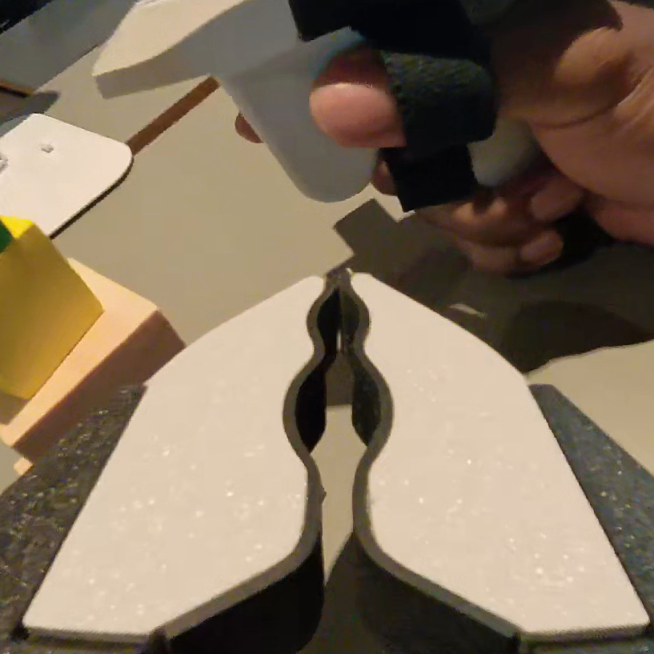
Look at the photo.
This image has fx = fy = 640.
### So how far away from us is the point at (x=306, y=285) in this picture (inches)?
4.9 in.

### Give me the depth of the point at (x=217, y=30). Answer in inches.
5.7 in.

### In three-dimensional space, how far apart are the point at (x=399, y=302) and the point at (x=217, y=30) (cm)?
7.6 cm.

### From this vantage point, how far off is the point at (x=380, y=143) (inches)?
6.1 in.

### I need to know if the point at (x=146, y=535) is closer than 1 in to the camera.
No.

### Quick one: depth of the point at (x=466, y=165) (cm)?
17.7 cm.

